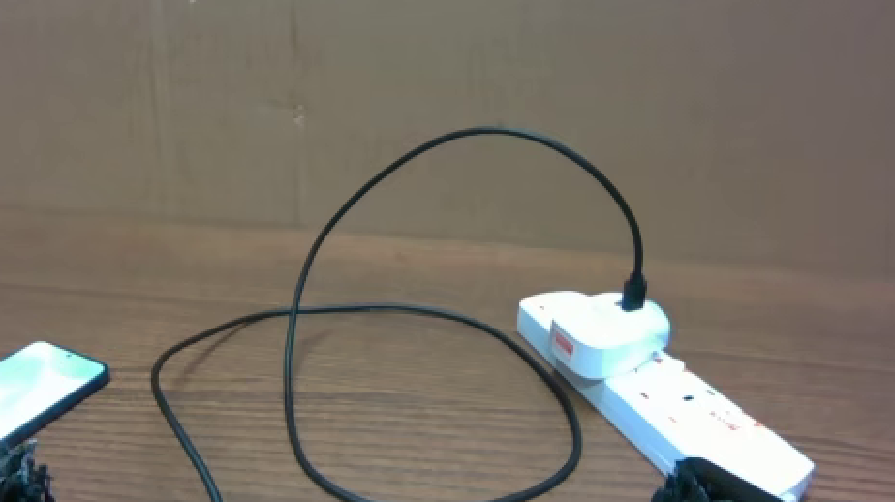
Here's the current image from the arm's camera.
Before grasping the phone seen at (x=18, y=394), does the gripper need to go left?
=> yes
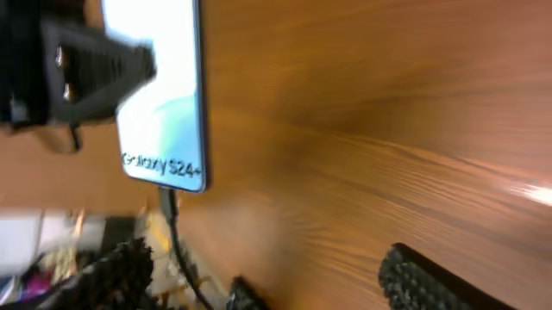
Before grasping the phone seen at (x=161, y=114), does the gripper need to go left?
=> yes
